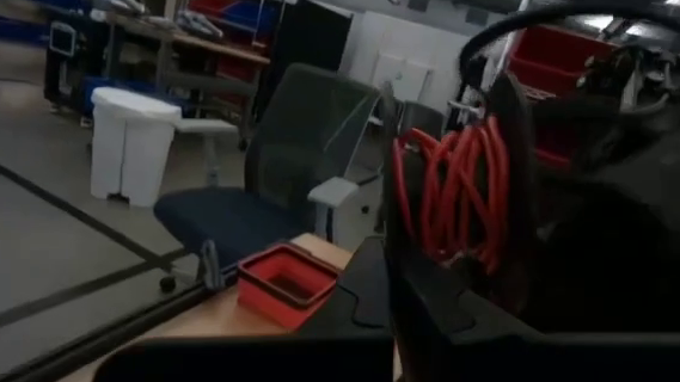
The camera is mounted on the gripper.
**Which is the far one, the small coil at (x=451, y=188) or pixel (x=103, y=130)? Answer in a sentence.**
Ranking the small coil at (x=451, y=188) and pixel (x=103, y=130) by depth, the farther comes out as pixel (x=103, y=130).

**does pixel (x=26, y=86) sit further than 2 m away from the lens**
Yes

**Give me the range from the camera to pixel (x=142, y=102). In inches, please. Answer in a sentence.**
Pixel (x=142, y=102) appears at a camera distance of 88.4 in.

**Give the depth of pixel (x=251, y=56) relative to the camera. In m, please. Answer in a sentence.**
In camera coordinates, pixel (x=251, y=56) has a depth of 3.750 m.

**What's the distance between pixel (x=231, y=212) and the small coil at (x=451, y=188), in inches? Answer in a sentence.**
From pixel (x=231, y=212) to the small coil at (x=451, y=188) it is 52.9 in.

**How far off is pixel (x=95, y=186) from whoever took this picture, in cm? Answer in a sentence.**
Along the camera's viewing axis, pixel (x=95, y=186) is 232.0 cm out.

